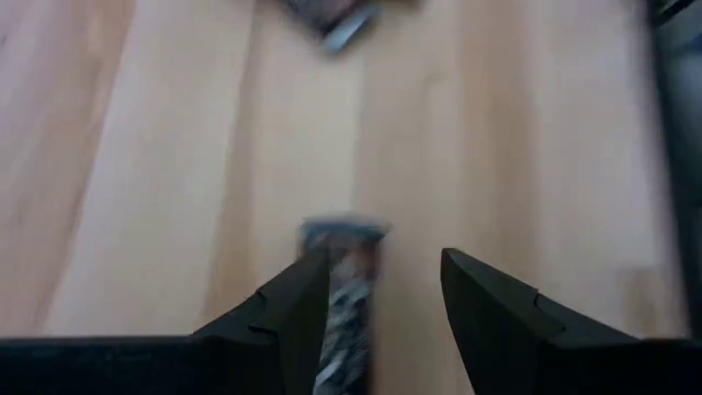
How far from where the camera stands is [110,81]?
0.412ft

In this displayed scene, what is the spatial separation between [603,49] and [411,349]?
167mm

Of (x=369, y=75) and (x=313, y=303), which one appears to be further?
(x=369, y=75)

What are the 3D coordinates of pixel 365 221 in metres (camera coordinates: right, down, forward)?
(0.004, 0.008, 0.131)

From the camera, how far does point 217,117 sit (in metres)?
0.130

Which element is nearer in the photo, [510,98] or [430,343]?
[430,343]

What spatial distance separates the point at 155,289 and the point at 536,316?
11.0cm

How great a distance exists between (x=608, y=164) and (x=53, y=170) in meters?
0.215

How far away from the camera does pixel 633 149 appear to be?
0.160m

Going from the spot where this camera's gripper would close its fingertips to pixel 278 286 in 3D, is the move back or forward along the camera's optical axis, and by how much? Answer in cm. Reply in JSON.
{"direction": "back", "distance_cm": 3.3}

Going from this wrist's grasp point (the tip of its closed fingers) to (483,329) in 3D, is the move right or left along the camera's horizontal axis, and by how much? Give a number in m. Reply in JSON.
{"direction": "right", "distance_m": 0.019}

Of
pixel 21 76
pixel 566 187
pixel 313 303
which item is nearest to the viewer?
pixel 313 303

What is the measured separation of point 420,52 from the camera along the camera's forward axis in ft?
0.496

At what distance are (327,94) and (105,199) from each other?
86 millimetres

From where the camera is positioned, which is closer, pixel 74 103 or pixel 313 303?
pixel 313 303

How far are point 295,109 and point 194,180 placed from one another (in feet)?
0.148

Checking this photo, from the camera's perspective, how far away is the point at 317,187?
0.131m

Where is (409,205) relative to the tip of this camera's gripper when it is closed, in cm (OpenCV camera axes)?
(1.1, -1.7, 2.6)

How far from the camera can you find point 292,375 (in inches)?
2.57

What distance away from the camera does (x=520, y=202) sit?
0.472 ft

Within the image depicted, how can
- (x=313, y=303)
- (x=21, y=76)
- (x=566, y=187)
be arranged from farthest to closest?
(x=566, y=187) → (x=21, y=76) → (x=313, y=303)

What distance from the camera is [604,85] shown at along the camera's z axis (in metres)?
0.165

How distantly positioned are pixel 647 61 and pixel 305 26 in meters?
0.167

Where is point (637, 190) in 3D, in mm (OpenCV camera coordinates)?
(125, -5, 155)

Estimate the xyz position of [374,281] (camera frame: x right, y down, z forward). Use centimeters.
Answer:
(0.7, 2.8, 12.4)

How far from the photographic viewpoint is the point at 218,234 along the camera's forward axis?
0.121m

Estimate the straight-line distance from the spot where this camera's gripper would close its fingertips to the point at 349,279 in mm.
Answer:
18
